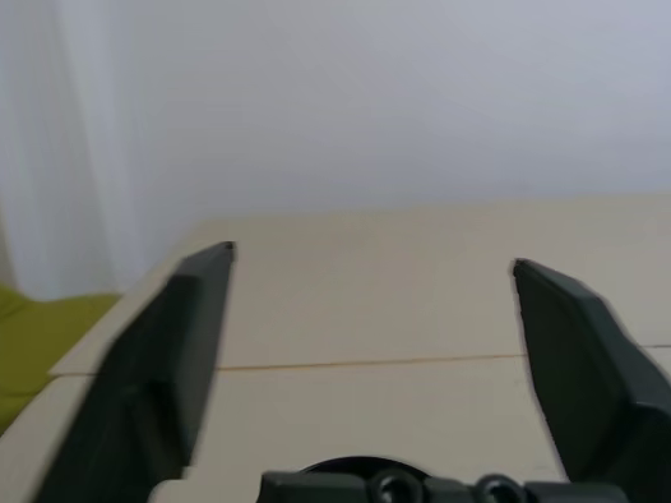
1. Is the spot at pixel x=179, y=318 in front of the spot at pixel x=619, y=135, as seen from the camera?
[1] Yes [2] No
[1]
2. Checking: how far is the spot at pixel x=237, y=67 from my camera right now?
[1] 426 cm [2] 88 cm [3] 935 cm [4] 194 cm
[2]
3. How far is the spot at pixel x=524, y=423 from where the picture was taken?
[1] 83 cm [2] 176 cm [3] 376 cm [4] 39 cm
[4]
